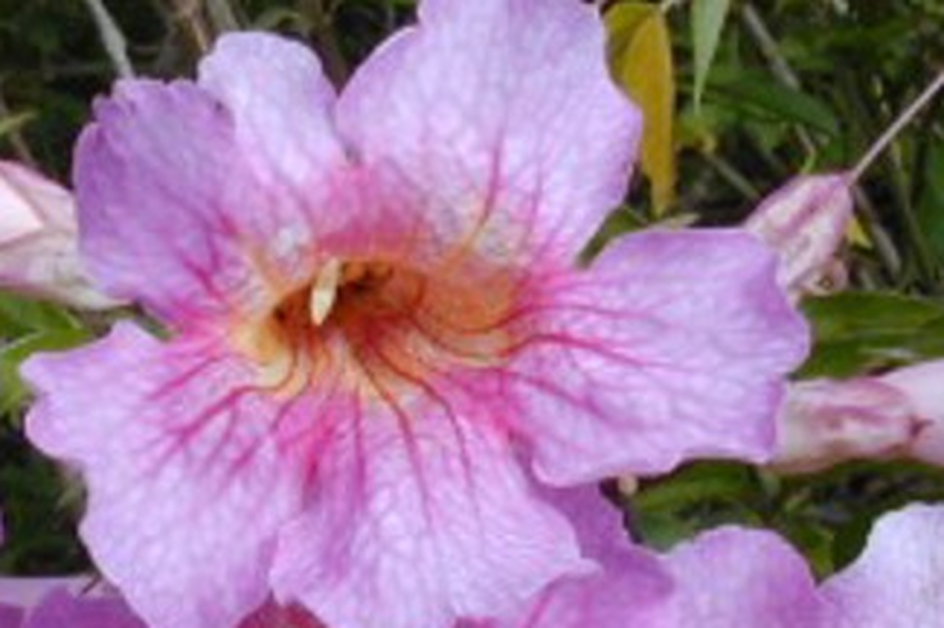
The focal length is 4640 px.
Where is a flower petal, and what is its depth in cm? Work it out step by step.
Position in the image: (419, 530)
Edge pixels: (274, 559), (553, 504)
Apparent size = sqrt((553 - 274)**2 + (559 - 504)**2) = 284 px
True size ~ 2.6 cm
Distance from the camera = focal length * true size / apparent size = 4640 * 2.6 / 284 = 42.5 cm
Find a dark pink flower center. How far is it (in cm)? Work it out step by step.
Position in the image: (384, 329)
Edge pixels: (245, 347), (515, 312)
Apparent size = sqrt((515 - 245)**2 + (347 - 312)**2) = 272 px
True size ~ 2.7 cm
Distance from the camera = focal length * true size / apparent size = 4640 * 2.7 / 272 = 46.1 cm
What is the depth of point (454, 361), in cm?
45.1
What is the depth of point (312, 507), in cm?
43.3
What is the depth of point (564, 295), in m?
0.446
